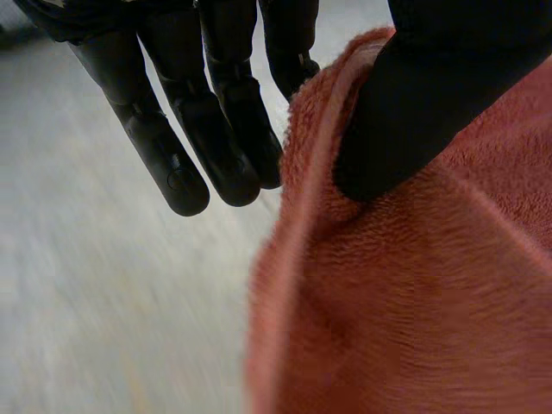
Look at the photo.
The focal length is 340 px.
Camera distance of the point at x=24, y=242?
Its depth is about 663 millimetres.
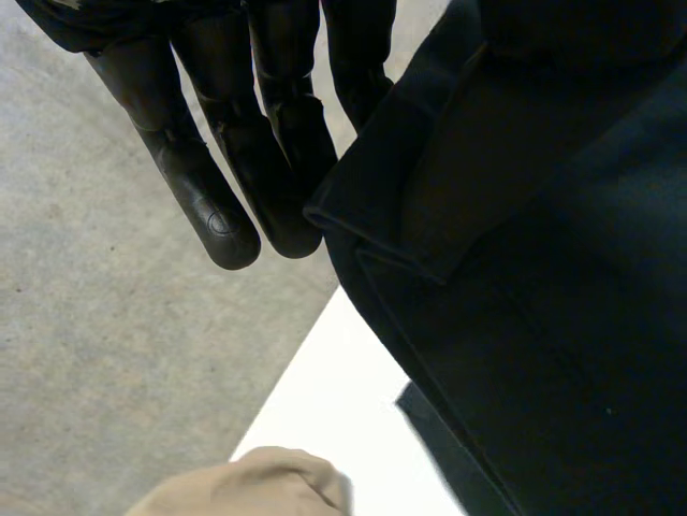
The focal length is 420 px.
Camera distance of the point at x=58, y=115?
Its depth is about 575 millimetres.
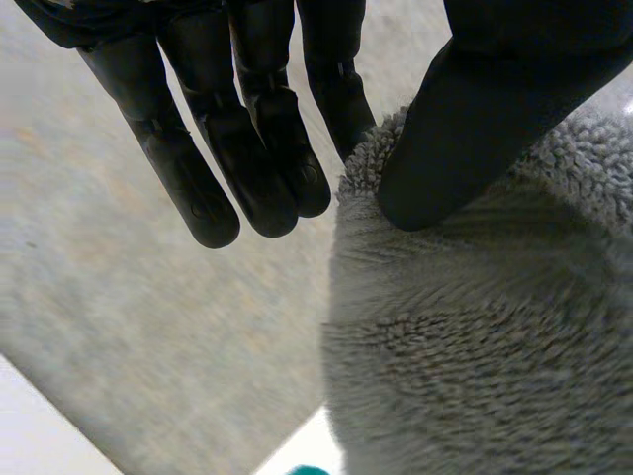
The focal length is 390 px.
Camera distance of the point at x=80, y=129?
Its depth is about 558 millimetres.
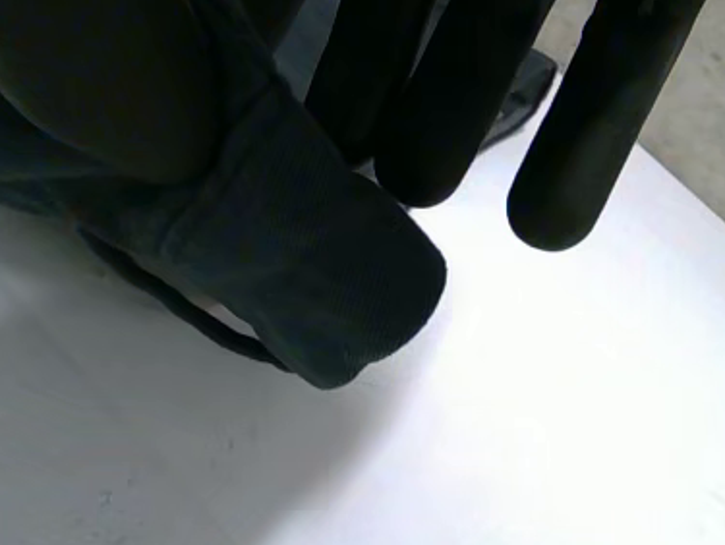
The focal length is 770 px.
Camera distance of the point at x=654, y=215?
Its depth is about 496 millimetres.
